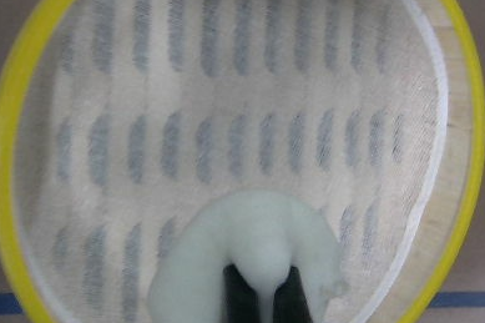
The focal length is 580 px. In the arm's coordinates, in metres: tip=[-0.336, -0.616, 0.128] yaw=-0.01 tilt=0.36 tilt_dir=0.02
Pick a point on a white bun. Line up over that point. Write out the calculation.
White bun: pixel (198, 266)
Spot straight below the gripper: (183, 230)
Error right in the image: about -0.009 m, ignoring height (the point only appears right of the landing spot because of the viewpoint)
Error up in the image: about 0.003 m
Image right, in the arm's axes = (cos(yaw), sin(yaw)) = (cos(-0.01), sin(-0.01)) = (1.000, -0.010)
Image up, in the arm's axes = (-sin(yaw), cos(yaw)) = (0.010, 1.000)
Move = error right * image right + error up * image up = -0.009 * (1.000, -0.010) + 0.003 * (0.010, 1.000) = (-0.009, 0.003) m
Target = tip + move = (-0.336, -0.616) + (-0.009, 0.003) = (-0.345, -0.613) m
Length of the move = sqrt((-0.009)^2 + 0.003^2) = 0.009 m
Lined up before the move (within 0.02 m)? 0.009 < 0.02, so yes
